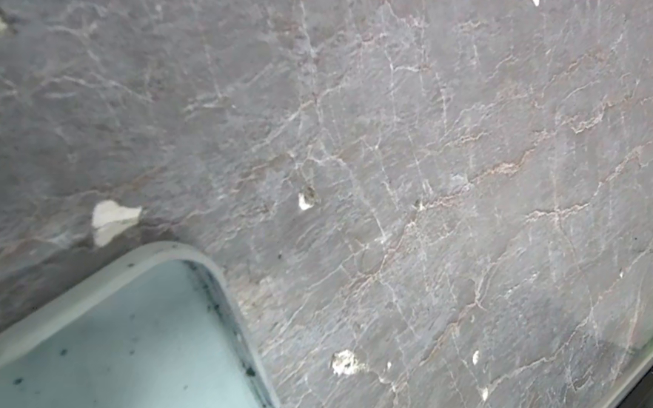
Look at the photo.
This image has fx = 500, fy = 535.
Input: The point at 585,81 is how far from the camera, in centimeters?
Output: 23.8
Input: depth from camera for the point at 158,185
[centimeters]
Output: 11.4
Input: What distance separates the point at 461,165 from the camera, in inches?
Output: 7.2
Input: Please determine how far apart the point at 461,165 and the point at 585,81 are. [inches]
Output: 4.2
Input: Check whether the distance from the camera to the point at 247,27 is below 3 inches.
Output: No.
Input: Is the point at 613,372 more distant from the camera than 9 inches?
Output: Yes.
